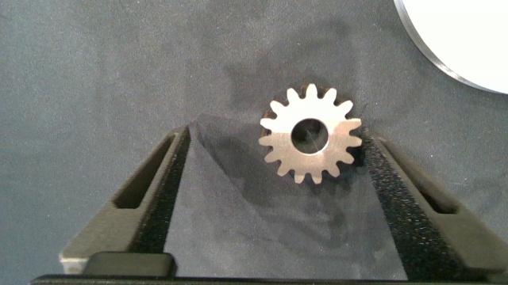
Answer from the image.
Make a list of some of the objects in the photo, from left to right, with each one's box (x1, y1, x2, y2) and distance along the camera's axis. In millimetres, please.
- metal gear: [259, 84, 362, 184]; 127 mm
- white round plate: [394, 0, 508, 93]; 108 mm

